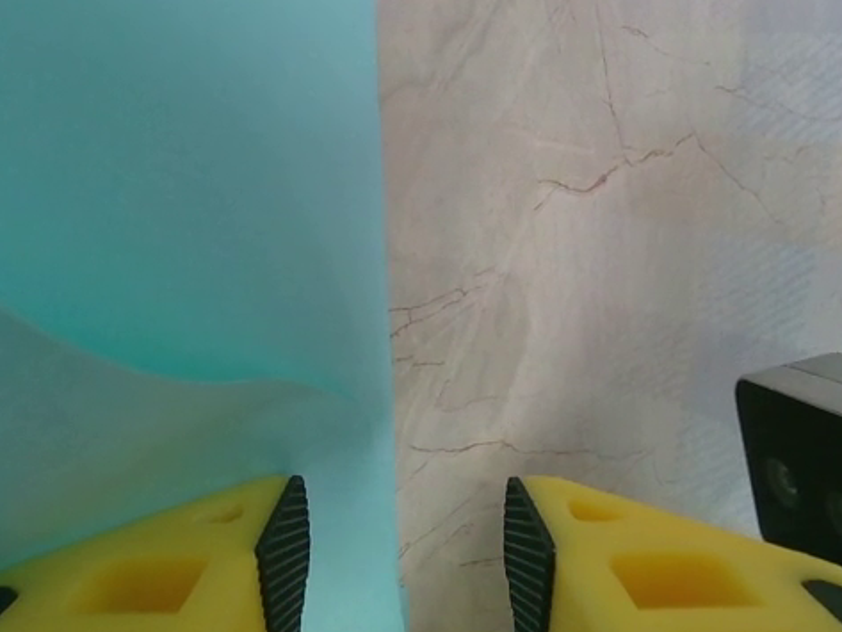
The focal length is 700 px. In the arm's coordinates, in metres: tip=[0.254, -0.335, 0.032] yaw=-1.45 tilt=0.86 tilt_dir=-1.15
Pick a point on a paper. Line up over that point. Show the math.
Paper: pixel (107, 175)
Where the gripper would land: (341, 479)
Offset right in the image ≈ -0.030 m
Offset up in the image ≈ 0.047 m
Image right, in the arm's axes = (cos(yaw), sin(yaw)) = (cos(-1.45), sin(-1.45)) = (0.121, -0.993)
Image up, in the arm's axes = (-sin(yaw), cos(yaw)) = (0.993, 0.121)
Move = offset right · image right + offset up · image up = -0.030 · (0.121, -0.993) + 0.047 · (0.993, 0.121) = (0.043, 0.035) m
New position = tip + move = (0.254, -0.335) + (0.043, 0.035) = (0.297, -0.300) m
Distance to move = √(0.043² + 0.035²) = 0.055 m
Lined up to begin with (within 0.02 m)? 0.055 ≥ 0.02, so no
